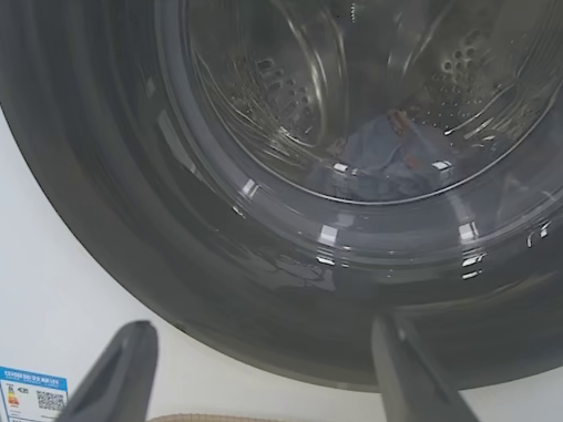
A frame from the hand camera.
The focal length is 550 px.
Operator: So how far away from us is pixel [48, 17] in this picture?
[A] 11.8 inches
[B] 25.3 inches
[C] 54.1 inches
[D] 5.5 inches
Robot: A
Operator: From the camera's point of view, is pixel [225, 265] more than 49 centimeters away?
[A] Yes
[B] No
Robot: B
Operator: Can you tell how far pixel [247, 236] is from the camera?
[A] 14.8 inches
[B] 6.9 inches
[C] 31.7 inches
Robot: A
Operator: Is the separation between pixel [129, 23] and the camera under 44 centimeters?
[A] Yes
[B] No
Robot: A
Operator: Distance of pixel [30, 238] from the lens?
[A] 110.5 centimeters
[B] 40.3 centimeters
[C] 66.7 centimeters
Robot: B
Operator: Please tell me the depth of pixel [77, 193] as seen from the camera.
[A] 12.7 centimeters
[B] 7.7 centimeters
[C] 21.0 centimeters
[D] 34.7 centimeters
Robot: D
